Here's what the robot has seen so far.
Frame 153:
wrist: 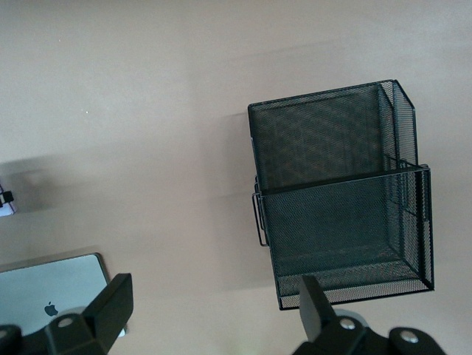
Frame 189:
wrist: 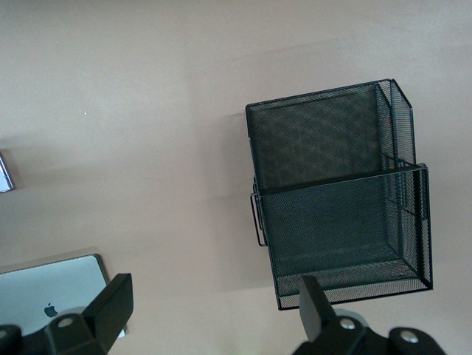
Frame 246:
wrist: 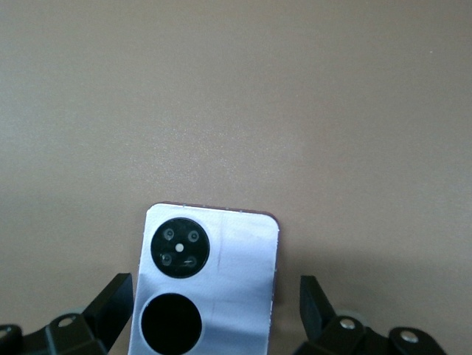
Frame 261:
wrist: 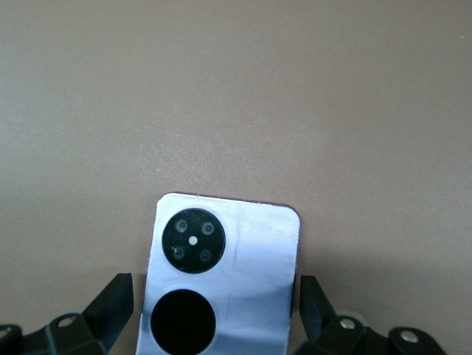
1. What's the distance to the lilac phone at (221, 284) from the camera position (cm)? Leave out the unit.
14.6
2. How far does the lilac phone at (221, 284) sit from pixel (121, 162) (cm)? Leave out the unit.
9.1
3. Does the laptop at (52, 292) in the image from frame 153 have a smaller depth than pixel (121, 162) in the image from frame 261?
no
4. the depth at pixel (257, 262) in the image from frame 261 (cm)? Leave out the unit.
14.8
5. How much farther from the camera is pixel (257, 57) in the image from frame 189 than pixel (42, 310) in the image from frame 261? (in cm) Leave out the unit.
36.6
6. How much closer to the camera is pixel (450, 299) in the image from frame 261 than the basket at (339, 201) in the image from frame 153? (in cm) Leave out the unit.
42.6
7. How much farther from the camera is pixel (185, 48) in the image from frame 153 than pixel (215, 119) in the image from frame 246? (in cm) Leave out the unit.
34.8
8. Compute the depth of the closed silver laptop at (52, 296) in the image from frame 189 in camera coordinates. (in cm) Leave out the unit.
64.0
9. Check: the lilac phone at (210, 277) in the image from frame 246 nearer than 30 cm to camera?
yes
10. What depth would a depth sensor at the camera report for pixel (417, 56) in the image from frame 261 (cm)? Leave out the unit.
16.6
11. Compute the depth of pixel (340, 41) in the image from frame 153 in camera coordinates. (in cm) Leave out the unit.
51.4
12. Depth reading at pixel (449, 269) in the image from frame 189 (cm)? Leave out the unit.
59.9
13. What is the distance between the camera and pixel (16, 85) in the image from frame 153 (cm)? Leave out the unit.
55.4
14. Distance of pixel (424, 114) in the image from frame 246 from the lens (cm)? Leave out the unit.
17.2
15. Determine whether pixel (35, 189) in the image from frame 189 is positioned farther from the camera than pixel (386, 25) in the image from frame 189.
yes
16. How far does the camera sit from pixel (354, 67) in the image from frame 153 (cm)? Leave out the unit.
52.3
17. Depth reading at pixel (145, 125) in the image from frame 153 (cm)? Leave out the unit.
56.1
